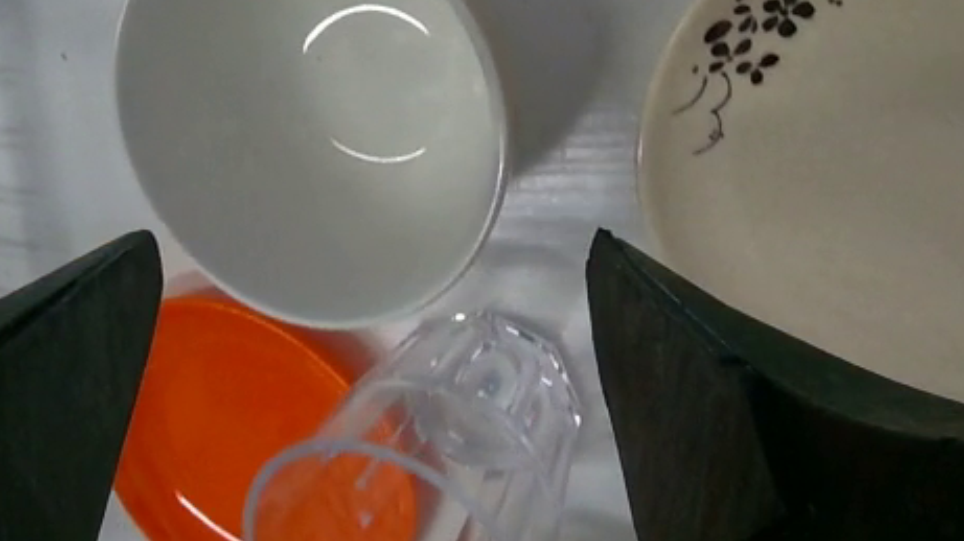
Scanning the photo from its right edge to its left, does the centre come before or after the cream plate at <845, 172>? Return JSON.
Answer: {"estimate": "after"}
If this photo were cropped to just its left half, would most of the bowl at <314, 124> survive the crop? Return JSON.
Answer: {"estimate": "yes"}
